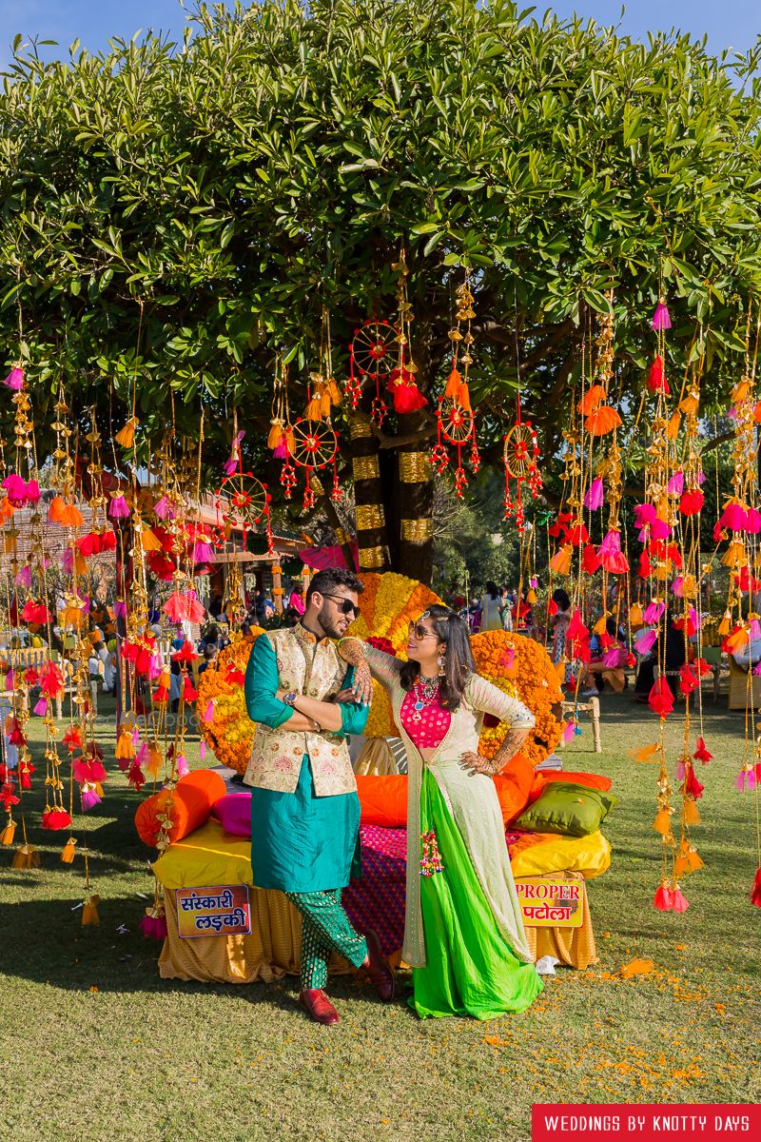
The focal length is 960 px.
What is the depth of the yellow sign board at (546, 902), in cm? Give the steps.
Endpoints: (516, 890), (584, 890)
True size ≈ 27.5 cm
Size in the image = 584 - 516 = 68 px
Depth = focal length · true size / size in the image = 960 · 27.5 / 68 = 388.2 cm
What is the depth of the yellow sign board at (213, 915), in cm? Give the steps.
Endpoints: (176, 912), (251, 913)
True size ≈ 29.9 cm
Size in the image = √((251 - 176)² + (913 - 912)²) = 75 px
Depth = focal length · true size / size in the image = 960 · 29.9 / 75 = 382.7 cm
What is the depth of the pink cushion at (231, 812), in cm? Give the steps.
Endpoints: (232, 792), (232, 836)
True size ≈ 19.6 cm
Size in the image = 836 - 792 = 44 px
Depth = focal length · true size / size in the image = 960 · 19.6 / 44 = 427.6 cm
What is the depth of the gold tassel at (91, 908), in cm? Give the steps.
Endpoints: (91, 894), (89, 926)
True size ≈ 14.7 cm
Size in the image = √((91 - 89)² + (926 - 894)²) = 32 px
Depth = focal length · true size / size in the image = 960 · 14.7 / 32 = 441.0 cm
